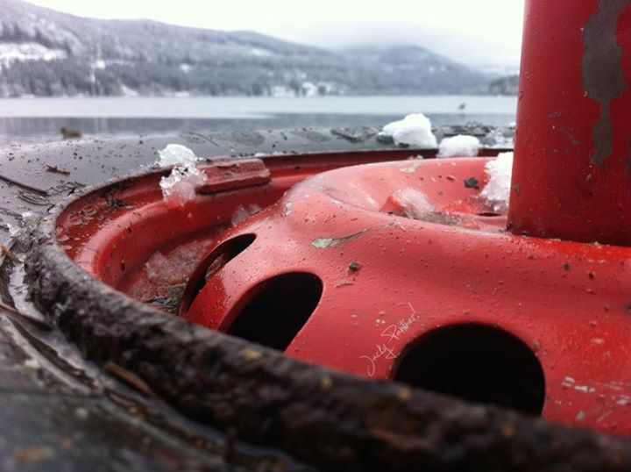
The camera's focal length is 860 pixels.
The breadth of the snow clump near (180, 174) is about 0.031 m.
